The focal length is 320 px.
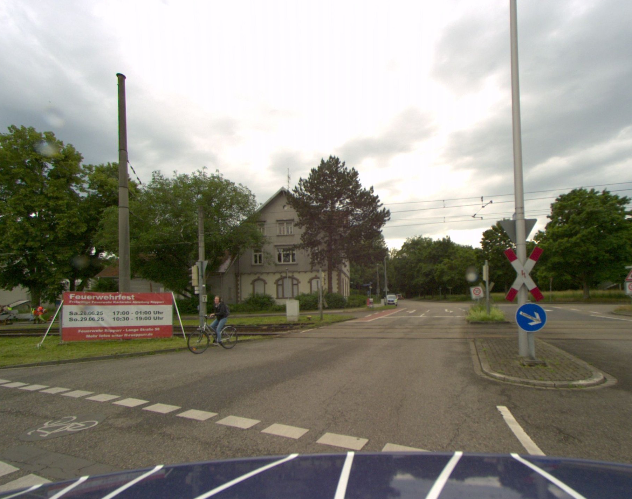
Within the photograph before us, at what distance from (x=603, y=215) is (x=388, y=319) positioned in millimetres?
28099

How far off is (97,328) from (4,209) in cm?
3633

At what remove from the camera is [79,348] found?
12.0 m

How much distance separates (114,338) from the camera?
486 inches

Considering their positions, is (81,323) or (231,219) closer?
(81,323)

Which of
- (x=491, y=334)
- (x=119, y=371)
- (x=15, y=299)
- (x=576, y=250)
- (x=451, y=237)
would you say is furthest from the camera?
(x=451, y=237)

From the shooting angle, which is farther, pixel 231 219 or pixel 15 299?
pixel 15 299

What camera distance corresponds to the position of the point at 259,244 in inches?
1389

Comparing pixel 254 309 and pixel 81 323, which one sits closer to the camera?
pixel 81 323

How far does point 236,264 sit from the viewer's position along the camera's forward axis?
41273 mm

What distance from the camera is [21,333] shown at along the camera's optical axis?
2283cm

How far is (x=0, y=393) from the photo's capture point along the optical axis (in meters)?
6.50

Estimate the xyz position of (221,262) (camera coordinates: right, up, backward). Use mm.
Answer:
(-9749, -1538, -35631)

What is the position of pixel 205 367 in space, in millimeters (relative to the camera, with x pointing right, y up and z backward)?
(-2643, -2905, -7831)

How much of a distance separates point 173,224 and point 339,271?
60.0 feet

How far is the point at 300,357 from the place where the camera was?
28.9ft

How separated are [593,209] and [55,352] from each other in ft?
141

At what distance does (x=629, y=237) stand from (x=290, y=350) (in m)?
40.3

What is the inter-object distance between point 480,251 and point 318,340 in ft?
136

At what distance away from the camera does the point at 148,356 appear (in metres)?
9.70

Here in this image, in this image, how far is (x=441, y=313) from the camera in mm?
23242

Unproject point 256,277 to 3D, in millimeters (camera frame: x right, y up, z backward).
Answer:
(-7064, -3674, -40907)

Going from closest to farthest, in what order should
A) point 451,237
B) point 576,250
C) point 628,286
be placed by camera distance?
point 628,286 → point 576,250 → point 451,237
